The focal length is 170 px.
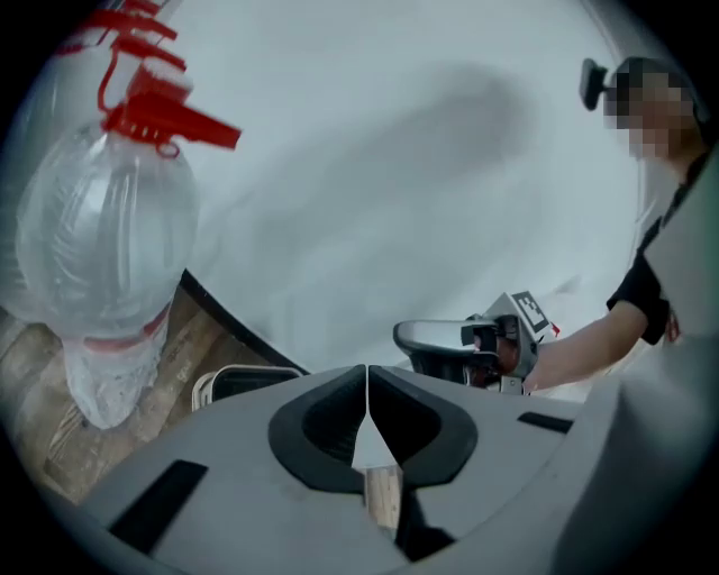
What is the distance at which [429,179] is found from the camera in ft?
0.963

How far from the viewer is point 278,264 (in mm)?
379

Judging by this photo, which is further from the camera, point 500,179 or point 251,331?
point 251,331

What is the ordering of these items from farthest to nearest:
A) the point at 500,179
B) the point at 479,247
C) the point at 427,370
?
the point at 479,247 → the point at 500,179 → the point at 427,370

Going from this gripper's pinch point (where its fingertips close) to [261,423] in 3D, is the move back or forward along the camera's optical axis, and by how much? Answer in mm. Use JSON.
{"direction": "back", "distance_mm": 63}

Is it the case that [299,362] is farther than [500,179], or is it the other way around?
[299,362]

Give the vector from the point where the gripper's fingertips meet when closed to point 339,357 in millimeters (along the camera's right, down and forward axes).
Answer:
(-77, 182, 419)

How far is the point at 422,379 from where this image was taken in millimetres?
84

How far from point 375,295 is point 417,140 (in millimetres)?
357

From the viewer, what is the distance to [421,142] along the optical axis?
25.6 centimetres

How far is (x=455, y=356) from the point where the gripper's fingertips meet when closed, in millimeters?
87

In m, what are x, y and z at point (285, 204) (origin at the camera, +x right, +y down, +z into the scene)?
(-0.154, -0.167, 0.313)

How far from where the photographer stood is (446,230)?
35.3 centimetres

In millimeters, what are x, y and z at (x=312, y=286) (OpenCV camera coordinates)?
(-120, 2, 414)

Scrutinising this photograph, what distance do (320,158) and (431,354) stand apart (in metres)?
0.358

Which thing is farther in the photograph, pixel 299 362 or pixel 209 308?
pixel 299 362

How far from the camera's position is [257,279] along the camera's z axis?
0.393 m

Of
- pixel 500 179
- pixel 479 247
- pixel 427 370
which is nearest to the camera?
pixel 427 370

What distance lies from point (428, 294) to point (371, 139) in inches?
15.07

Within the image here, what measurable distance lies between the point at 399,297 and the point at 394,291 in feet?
0.072

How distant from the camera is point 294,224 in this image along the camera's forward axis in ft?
1.099

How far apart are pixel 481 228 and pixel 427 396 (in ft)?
1.402

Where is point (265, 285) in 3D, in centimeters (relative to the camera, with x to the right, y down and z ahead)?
(-24.5, -0.1, 40.3)

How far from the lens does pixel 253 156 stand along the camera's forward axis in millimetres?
254

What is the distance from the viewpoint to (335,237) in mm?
357

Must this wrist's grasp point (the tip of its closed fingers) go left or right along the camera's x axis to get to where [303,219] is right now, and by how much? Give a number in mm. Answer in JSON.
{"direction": "left", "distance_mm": 127}
